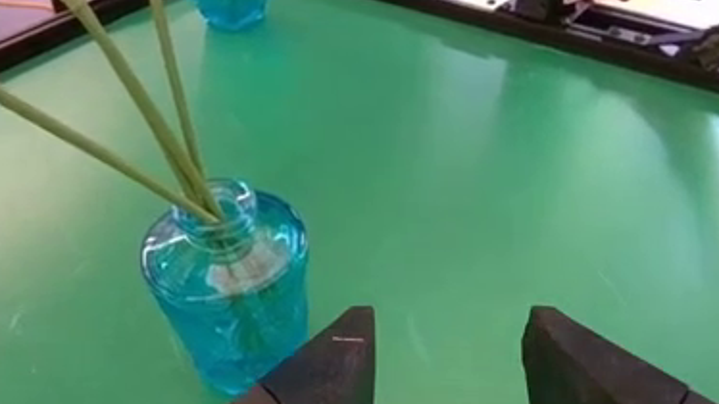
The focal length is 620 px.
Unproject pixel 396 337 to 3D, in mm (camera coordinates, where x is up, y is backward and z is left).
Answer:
(-71, -321, -20)

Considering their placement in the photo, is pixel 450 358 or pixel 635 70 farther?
pixel 635 70

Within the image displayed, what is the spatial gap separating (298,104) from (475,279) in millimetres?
226

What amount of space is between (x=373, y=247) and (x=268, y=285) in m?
0.13

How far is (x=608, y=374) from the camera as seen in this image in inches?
2.97

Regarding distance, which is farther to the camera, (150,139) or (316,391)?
(150,139)

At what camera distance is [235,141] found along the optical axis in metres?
0.47

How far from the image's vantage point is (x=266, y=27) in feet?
2.02

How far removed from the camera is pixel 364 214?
39.8cm

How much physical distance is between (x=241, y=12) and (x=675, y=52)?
388 millimetres

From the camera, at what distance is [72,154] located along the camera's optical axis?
0.46 metres

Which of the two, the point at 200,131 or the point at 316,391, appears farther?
the point at 200,131

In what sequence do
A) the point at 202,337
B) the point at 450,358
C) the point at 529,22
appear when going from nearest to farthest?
the point at 202,337, the point at 450,358, the point at 529,22

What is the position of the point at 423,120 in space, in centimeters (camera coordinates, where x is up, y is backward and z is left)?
(6.2, -47.9, -5.0)

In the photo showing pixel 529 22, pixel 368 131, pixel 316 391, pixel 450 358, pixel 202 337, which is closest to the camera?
pixel 316 391

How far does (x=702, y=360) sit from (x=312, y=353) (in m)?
0.29

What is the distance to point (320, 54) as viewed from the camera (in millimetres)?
570

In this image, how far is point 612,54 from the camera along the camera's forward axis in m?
0.53

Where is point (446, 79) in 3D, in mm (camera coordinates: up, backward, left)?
(102, -525, -74)

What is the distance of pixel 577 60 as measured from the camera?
54.6cm

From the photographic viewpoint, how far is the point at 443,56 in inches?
22.01

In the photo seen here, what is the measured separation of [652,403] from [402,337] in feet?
0.85

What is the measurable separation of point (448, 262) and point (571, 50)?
289 millimetres
